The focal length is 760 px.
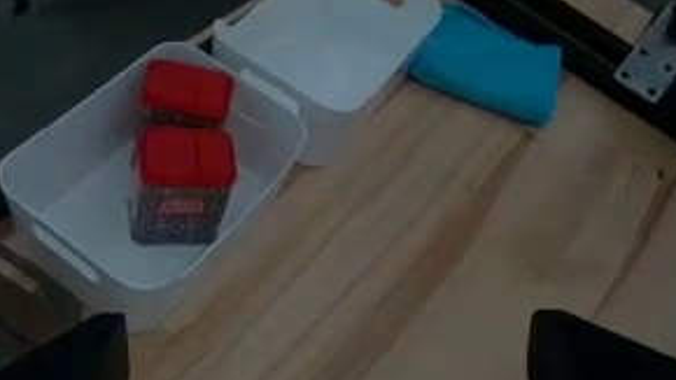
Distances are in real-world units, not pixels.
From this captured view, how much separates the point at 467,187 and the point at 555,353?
0.60m

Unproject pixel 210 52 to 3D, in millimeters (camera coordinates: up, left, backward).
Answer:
(116, 108, -635)

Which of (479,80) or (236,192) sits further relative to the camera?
(479,80)

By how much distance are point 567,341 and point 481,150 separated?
2.099 ft

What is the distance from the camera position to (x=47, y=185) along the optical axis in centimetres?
52.9

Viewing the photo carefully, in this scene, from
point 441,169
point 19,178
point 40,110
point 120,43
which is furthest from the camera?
point 120,43

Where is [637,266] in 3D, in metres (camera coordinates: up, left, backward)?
(-0.069, -0.264, -0.695)

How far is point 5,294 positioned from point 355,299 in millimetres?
258

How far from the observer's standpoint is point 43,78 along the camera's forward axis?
5.476 feet

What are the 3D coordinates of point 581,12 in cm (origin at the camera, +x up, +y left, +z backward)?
(19.9, -27.1, -88.6)

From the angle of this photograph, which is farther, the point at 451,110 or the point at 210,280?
the point at 451,110

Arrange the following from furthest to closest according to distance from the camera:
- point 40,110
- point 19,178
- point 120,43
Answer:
point 120,43 → point 40,110 → point 19,178

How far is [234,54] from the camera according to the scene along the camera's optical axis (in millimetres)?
592

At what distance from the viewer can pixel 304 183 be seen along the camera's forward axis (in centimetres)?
63.9

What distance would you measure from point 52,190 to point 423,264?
0.976 feet

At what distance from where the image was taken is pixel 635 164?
78.0 centimetres

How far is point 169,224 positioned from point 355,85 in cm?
20.3

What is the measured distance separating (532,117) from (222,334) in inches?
15.51

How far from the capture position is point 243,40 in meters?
0.62

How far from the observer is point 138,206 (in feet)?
1.70

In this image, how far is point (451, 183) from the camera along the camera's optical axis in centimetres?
69.0

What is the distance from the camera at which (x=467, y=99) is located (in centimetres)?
75.5

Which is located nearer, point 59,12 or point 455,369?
point 455,369
